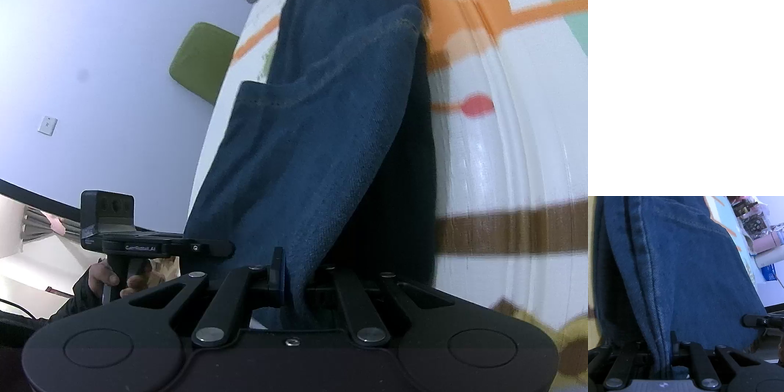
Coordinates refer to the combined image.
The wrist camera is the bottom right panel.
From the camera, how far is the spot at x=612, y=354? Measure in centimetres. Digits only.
8.3
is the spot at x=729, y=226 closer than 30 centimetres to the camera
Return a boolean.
false
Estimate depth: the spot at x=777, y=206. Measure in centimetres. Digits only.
119.0
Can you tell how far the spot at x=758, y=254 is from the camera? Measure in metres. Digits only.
0.741
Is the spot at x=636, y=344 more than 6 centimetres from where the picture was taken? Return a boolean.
true
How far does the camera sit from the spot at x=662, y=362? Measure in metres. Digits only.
0.091
